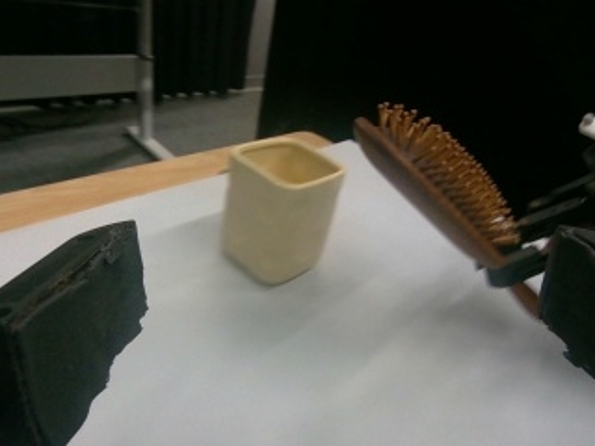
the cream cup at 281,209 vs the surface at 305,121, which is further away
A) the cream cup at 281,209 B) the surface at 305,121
B
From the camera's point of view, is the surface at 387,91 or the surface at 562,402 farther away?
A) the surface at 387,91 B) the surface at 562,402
A
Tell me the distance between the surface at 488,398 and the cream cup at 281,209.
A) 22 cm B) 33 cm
A
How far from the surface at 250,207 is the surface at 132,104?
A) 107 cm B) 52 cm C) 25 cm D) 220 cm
D
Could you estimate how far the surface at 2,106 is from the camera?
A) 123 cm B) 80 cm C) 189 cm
C
